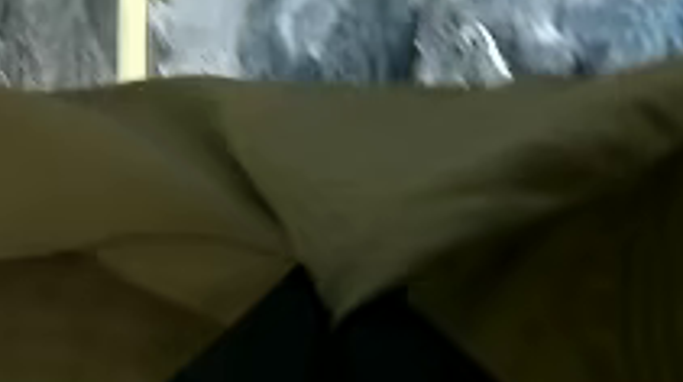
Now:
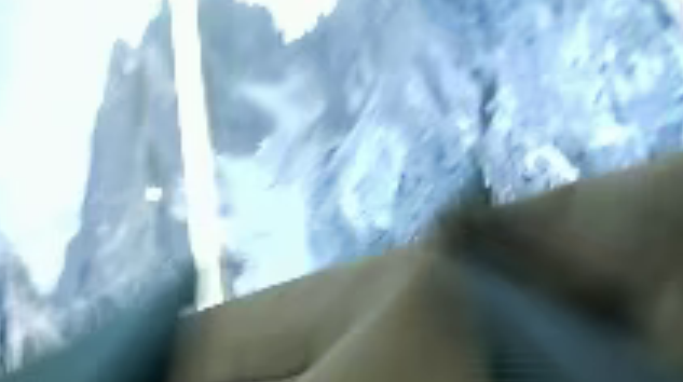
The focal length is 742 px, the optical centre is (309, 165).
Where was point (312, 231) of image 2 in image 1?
[244, 41]
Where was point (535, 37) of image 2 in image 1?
out of view
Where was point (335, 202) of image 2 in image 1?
[271, 19]
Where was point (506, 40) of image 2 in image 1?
out of view
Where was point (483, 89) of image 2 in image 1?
out of view
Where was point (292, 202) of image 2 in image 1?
[230, 10]
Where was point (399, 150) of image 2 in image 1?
out of view
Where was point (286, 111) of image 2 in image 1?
out of view
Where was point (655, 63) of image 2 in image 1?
out of view
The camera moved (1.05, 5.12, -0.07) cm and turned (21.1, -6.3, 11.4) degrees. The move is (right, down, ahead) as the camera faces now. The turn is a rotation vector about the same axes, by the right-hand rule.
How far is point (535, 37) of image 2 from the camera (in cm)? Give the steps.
In image 1: out of view, so can't triangulate
Depth by eye: about 33.4 cm
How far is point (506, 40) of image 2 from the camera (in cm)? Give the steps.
In image 1: out of view, so can't triangulate
Depth by eye: about 34.3 cm
